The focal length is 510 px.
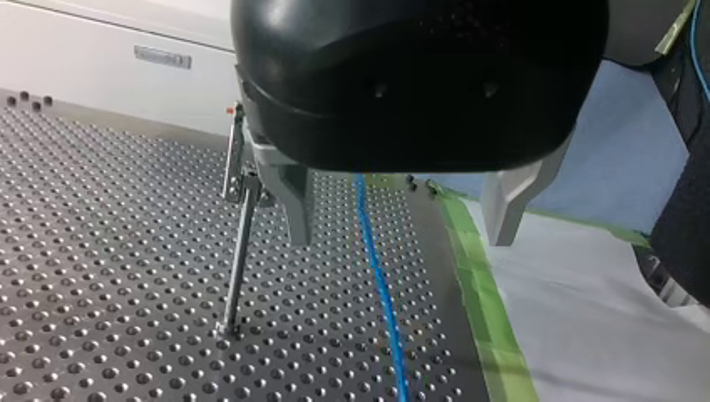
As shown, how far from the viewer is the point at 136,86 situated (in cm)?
112.1

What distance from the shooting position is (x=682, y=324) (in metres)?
0.600

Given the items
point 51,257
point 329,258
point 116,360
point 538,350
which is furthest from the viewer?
point 329,258

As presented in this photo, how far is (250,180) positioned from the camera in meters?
0.317

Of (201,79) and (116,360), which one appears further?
(201,79)

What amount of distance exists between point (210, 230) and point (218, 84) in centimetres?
73.1

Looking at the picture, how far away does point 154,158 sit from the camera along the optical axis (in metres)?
0.595

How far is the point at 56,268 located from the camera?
0.382 metres

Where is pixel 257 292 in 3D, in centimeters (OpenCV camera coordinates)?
(-8.5, 6.2, 41.6)

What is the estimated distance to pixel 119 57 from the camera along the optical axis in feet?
3.583

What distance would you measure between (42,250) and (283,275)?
188 millimetres

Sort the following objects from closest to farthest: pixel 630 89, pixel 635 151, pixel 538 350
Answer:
1. pixel 538 350
2. pixel 635 151
3. pixel 630 89

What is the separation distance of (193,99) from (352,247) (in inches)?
30.49

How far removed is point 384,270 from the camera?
49.5cm

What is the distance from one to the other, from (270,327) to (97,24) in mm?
961

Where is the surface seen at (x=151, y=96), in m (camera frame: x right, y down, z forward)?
(-0.464, -0.267, 1.132)

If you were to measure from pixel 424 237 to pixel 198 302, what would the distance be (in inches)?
11.05

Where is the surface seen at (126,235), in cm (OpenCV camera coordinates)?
(-20.3, 1.6, 44.3)

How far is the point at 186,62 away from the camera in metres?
1.101

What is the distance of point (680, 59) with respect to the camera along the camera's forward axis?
103.5 centimetres

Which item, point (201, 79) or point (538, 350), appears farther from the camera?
point (201, 79)

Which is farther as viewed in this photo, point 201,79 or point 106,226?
point 201,79

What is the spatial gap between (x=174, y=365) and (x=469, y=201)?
0.496 meters
